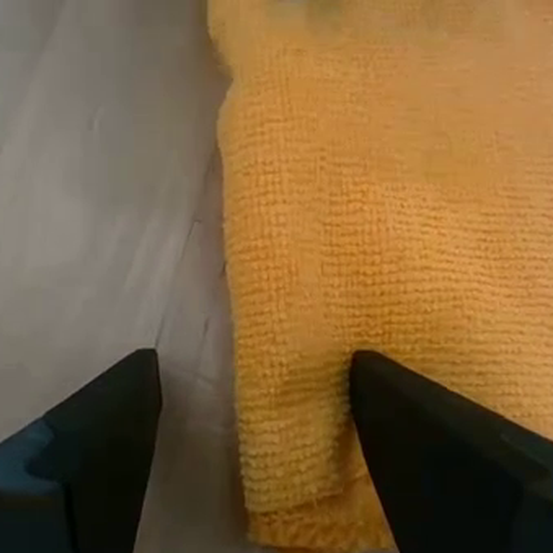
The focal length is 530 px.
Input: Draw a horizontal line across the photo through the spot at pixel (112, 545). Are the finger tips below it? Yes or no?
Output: No.
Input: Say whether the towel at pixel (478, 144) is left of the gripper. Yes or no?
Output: No.
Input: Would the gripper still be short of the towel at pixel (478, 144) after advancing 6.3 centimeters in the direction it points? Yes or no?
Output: No.
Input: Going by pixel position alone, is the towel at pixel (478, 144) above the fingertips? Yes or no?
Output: Yes.
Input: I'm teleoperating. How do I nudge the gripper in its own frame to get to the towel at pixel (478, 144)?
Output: Right: 4.9 centimeters, up: 4.6 centimeters, forward: 2.9 centimeters.
